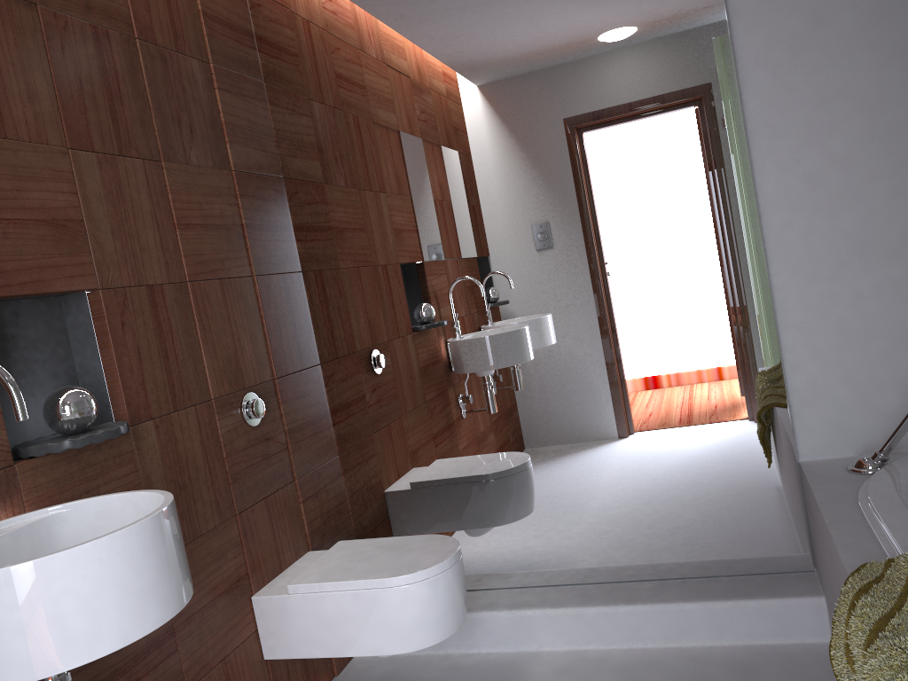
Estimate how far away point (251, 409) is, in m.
2.221
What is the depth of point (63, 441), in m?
1.624
